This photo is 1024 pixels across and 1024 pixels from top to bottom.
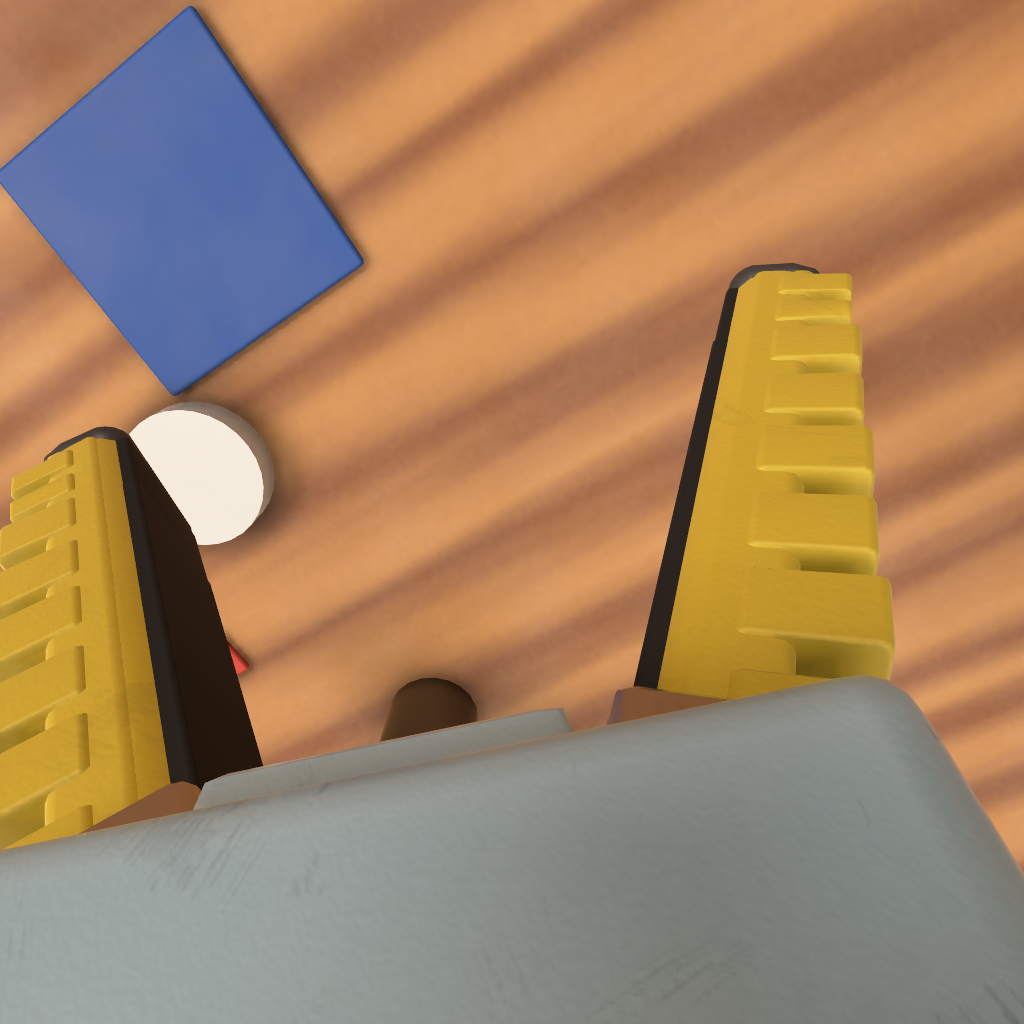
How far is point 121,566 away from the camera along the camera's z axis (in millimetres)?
100

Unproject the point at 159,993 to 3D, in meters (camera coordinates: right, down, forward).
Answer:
(-0.021, 0.029, 0.044)

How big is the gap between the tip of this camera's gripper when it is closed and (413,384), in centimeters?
17.1

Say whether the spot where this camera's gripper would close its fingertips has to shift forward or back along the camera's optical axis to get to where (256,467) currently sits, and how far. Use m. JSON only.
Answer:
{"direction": "forward", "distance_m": 0.167}

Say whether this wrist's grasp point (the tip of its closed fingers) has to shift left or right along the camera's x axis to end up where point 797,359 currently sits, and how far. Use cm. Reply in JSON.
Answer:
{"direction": "right", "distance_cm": 5.2}

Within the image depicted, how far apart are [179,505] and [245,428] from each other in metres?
0.04

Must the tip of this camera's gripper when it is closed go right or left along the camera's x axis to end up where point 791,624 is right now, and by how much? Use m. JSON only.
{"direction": "right", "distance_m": 0.039}

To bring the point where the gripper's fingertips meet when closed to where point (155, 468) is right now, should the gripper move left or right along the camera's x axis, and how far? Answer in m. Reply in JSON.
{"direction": "left", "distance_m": 0.134}

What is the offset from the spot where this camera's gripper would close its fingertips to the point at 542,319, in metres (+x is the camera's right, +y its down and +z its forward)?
(0.026, -0.058, 0.153)

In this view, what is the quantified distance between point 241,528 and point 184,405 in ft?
0.18

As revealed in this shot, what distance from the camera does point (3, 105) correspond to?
269mm

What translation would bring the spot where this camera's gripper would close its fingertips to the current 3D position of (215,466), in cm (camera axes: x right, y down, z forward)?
(-10.9, -0.1, 16.7)

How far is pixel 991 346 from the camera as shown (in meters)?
0.29

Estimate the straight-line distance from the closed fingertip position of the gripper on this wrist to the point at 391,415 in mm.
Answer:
176

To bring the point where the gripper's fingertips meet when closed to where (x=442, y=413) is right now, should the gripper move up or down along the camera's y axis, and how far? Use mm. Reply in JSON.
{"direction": "up", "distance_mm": 23}

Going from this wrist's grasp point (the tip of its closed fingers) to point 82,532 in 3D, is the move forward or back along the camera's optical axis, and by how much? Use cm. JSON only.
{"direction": "back", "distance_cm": 3.2}

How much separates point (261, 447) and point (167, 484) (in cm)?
4.2

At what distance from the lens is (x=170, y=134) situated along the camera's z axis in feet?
0.88

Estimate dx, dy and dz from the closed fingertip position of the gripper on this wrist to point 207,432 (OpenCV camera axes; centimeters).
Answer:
(-11.0, -1.4, 16.2)

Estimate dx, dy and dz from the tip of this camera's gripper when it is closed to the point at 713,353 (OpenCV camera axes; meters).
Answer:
(0.044, -0.005, -0.029)
